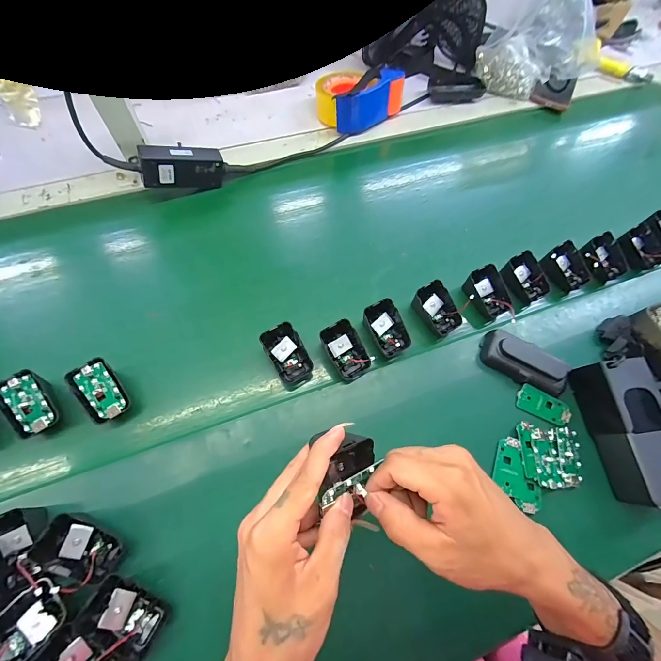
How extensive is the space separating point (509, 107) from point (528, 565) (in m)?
0.802

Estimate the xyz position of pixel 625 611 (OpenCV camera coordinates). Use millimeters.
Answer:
(203, 194, 228)

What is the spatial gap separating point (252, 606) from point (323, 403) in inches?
8.74

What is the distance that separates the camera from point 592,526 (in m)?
0.370

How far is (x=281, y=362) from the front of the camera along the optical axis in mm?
412

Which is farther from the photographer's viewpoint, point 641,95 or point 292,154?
point 641,95

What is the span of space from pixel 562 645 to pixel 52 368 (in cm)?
74.0

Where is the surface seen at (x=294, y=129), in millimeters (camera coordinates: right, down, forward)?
(-69, -390, 641)

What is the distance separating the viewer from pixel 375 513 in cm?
23.6

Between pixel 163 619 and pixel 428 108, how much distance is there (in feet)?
2.843

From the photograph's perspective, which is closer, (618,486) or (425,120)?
(618,486)

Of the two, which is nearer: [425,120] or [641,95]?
[425,120]

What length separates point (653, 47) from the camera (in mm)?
820

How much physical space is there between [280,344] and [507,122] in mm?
676

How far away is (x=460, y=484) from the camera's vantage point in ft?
0.686

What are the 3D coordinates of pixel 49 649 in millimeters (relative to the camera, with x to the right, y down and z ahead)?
(-237, 269, 279)

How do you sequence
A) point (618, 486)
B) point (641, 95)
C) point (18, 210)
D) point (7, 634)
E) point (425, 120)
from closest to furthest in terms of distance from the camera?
point (7, 634)
point (618, 486)
point (18, 210)
point (425, 120)
point (641, 95)

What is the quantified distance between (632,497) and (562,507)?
7.6 centimetres

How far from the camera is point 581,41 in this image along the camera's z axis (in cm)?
57.1

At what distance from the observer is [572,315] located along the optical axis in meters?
0.474

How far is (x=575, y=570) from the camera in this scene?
0.741 feet

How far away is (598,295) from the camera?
49.0cm

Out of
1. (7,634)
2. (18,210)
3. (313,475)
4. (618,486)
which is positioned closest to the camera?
(313,475)
